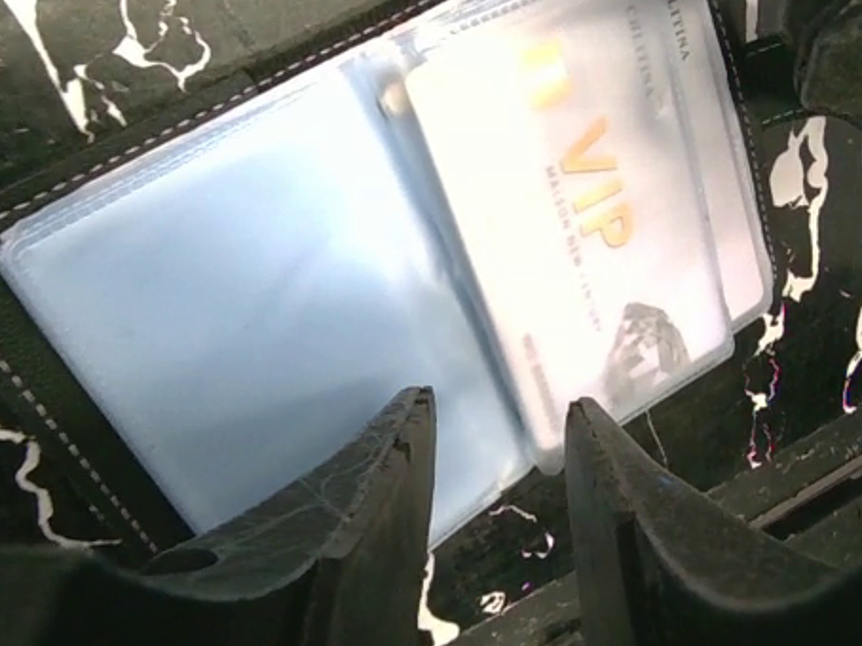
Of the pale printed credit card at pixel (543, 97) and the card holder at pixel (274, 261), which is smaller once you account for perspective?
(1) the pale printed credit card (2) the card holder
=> 1
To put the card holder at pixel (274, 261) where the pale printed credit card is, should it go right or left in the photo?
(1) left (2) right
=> 2
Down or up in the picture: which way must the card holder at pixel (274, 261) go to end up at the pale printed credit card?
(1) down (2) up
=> 2
